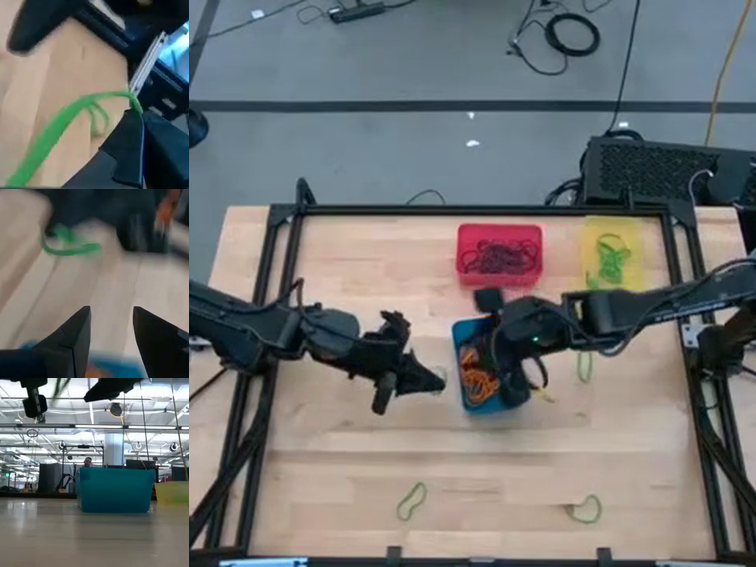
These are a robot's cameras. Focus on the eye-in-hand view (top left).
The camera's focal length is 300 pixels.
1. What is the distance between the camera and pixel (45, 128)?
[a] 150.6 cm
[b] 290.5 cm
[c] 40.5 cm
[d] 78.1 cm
c
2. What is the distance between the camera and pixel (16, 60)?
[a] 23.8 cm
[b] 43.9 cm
b
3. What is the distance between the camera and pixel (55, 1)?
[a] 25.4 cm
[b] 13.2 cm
b
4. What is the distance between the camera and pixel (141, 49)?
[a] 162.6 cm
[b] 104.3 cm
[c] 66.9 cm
c
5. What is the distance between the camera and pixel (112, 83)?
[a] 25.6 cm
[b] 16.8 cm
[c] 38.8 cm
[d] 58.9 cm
d
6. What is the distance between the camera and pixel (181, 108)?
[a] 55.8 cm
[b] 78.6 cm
b
